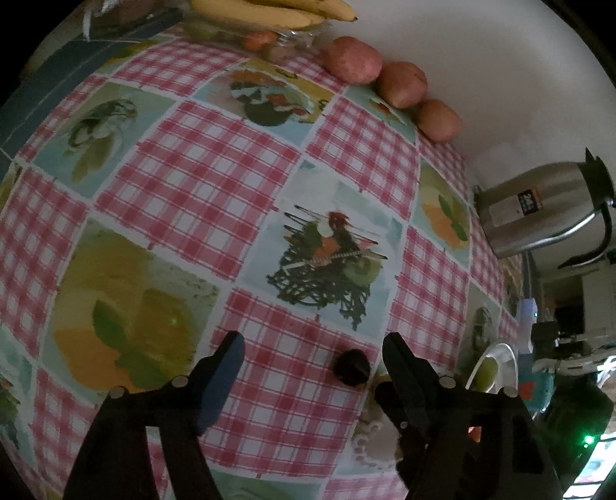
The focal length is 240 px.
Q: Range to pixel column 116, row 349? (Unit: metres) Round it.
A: 0.10 metres
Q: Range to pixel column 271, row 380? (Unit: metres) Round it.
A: 0.14 metres
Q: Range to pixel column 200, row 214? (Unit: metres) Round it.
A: 0.14 metres
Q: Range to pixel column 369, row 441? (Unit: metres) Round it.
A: 0.16 metres
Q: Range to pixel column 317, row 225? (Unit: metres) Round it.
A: 0.18 metres
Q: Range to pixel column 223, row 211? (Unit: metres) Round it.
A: 0.15 metres
